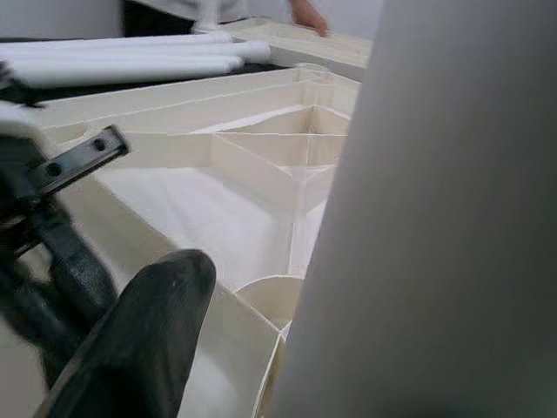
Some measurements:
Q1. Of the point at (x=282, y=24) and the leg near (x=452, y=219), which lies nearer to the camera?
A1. The leg near (x=452, y=219)

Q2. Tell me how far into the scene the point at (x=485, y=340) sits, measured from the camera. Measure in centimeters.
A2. 7.1cm

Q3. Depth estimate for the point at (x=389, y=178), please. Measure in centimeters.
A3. 7.4cm

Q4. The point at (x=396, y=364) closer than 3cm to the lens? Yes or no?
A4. No

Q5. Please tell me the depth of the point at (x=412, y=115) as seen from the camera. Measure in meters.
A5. 0.070m

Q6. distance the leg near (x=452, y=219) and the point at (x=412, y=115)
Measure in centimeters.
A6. 2.1cm

